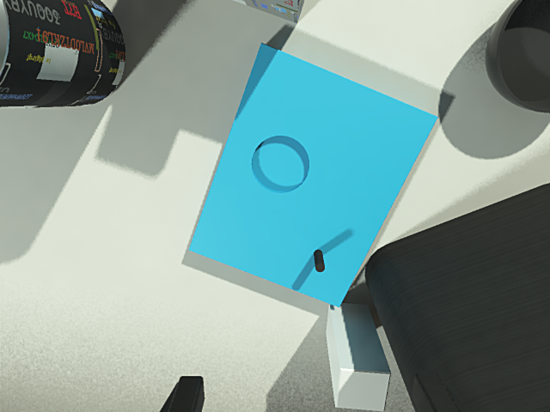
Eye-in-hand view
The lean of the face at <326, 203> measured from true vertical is 90°.
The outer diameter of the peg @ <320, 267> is 0.6 cm.
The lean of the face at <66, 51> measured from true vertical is 0°.
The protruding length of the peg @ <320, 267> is 2.3 cm.
